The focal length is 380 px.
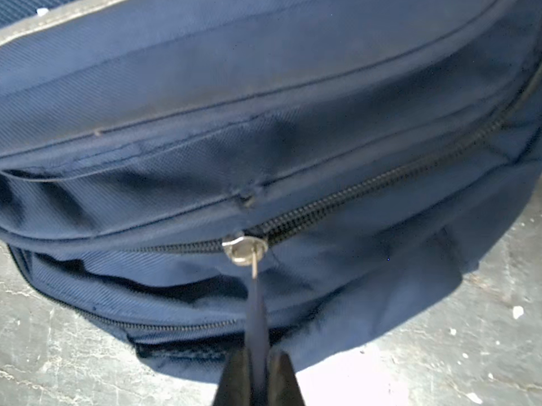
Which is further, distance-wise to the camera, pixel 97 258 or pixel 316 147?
pixel 97 258

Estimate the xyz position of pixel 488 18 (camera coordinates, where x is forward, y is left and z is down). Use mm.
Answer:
(107, -63, -51)

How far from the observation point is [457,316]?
0.699 ft

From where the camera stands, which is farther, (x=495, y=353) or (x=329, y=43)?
(x=495, y=353)

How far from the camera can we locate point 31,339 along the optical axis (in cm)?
28.9

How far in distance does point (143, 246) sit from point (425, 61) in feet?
0.36

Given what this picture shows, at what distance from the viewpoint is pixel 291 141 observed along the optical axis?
0.12 meters

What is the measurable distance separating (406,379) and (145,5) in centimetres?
21.6

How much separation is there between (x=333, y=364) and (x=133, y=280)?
12.8 cm

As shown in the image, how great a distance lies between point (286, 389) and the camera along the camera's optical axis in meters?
0.08

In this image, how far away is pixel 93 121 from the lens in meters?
0.12

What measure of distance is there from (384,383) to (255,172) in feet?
0.52

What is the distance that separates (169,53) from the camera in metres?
0.12

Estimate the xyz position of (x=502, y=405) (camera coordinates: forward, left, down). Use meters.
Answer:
(0.210, -0.118, 0.095)

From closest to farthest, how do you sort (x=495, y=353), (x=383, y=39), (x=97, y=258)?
(x=383, y=39) → (x=97, y=258) → (x=495, y=353)

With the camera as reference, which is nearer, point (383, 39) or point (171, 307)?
point (383, 39)

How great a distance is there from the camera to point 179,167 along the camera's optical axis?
0.12 meters

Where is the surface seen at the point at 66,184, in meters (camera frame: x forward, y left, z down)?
(0.136, 0.074, -0.007)

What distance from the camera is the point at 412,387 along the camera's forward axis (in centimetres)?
22.1

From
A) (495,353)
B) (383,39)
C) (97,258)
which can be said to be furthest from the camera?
(495,353)

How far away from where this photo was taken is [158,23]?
0.378 feet

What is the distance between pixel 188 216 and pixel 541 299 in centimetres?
18.6

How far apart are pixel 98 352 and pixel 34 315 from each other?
0.06 meters
